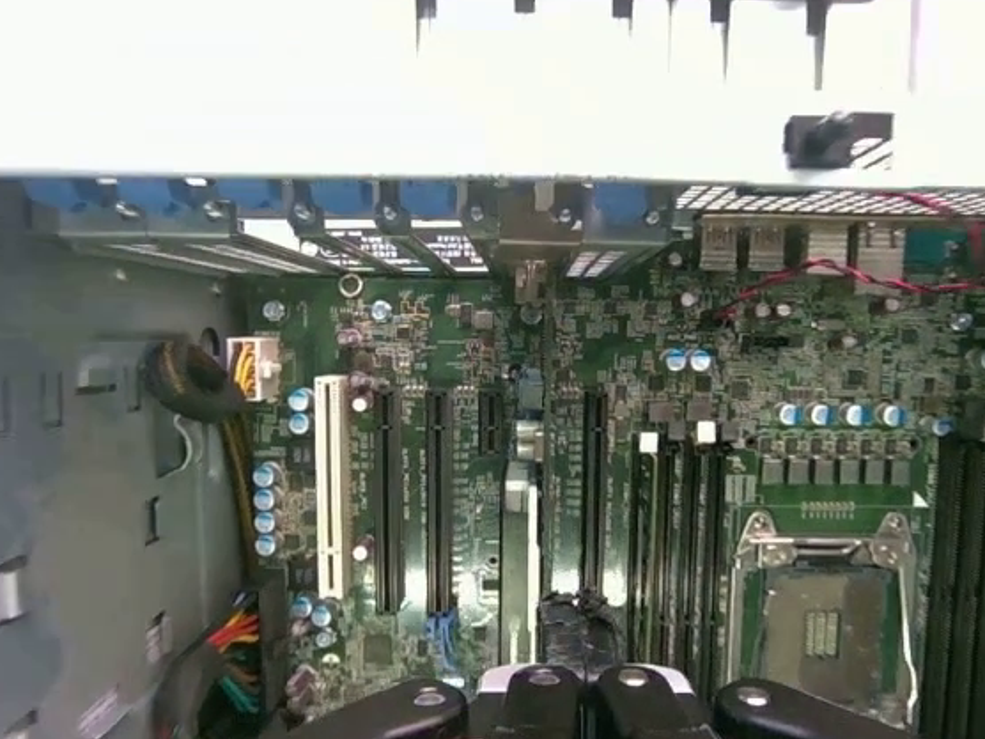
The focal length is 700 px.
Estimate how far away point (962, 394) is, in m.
0.278
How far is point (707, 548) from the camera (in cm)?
28.1
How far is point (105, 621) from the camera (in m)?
0.195
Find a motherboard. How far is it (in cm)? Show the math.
Location: (697, 443)
Endpoints: (256, 473), (940, 478)
Apparent size = √((940 − 256)² + (478 − 473)²) = 684 px
Actual size ≈ 27.3 cm
Distance from the camera = focal length × actual size ÷ apparent size = 700 × 27.3 ÷ 684 = 27.9 cm
